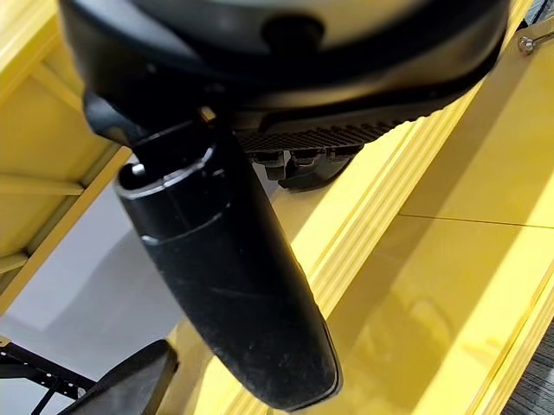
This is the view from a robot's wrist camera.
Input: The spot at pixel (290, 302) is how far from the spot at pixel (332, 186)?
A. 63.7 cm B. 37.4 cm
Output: B.
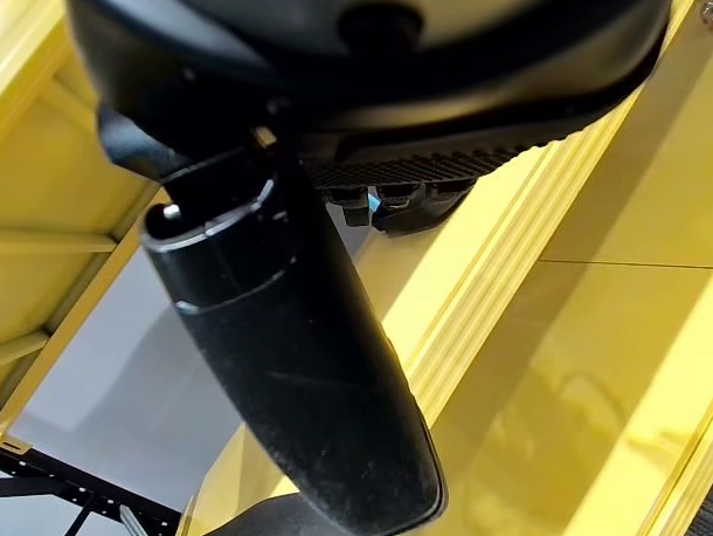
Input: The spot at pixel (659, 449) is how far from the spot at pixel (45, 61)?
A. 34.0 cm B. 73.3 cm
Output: B.
